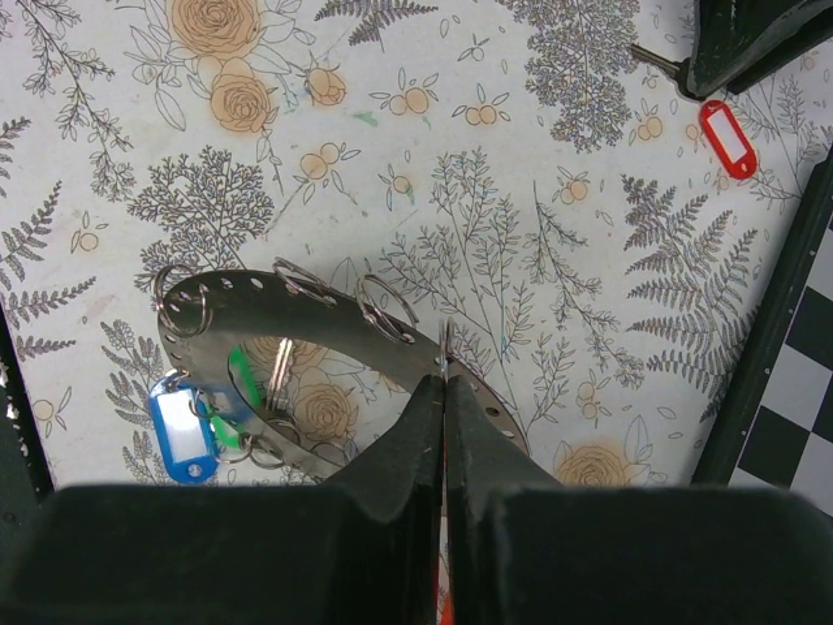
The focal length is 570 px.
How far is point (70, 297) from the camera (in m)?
0.238
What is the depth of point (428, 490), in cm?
7.6
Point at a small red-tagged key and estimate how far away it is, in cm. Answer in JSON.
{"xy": [724, 133], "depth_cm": 31.9}
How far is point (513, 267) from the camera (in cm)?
28.6
